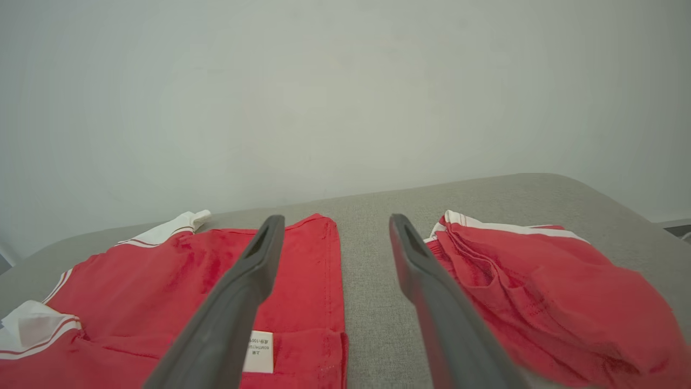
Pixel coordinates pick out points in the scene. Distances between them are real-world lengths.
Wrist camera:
[INFO] est. distance pixel (259, 175) to pixel (295, 201): 10.4 cm
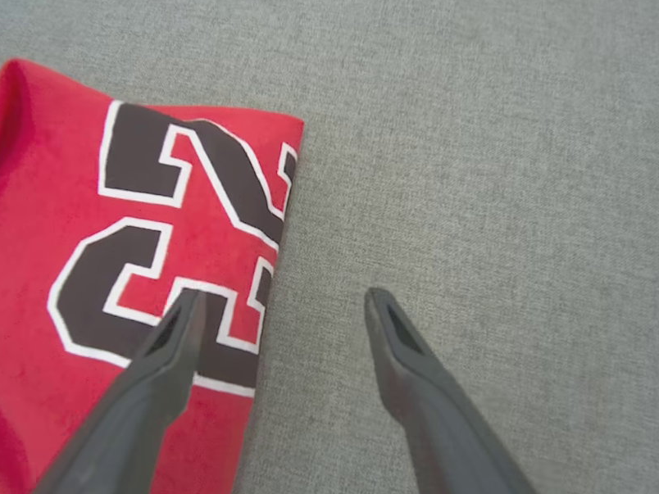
[INFO] est. distance pixel (233, 141) to pixel (294, 206): 3.5 cm
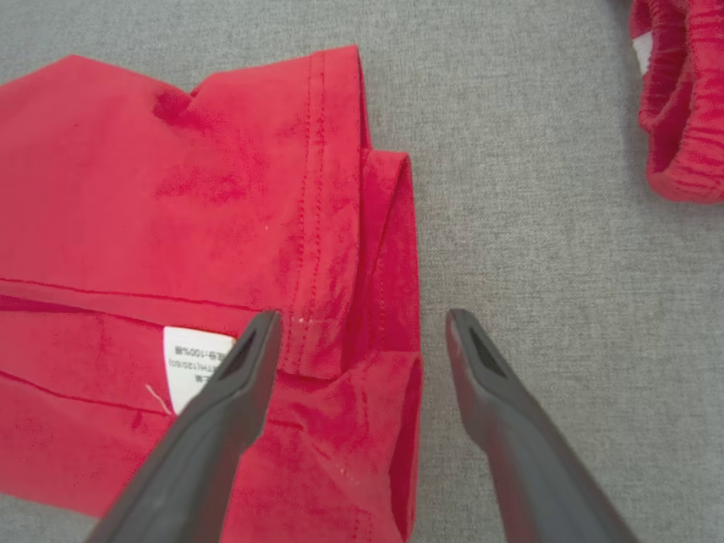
[INFO] est. distance pixel (337, 499) to pixel (264, 355): 5.6 cm
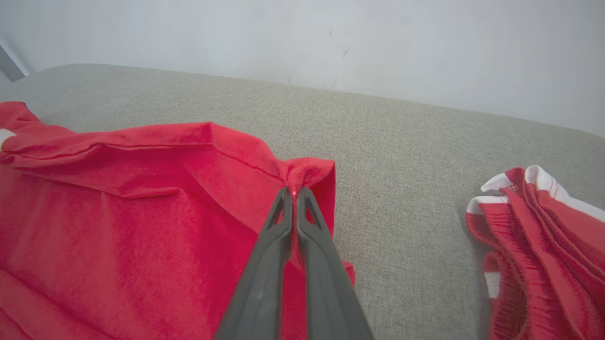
[INFO] est. distance pixel (193, 148) to pixel (449, 240): 19.2 cm
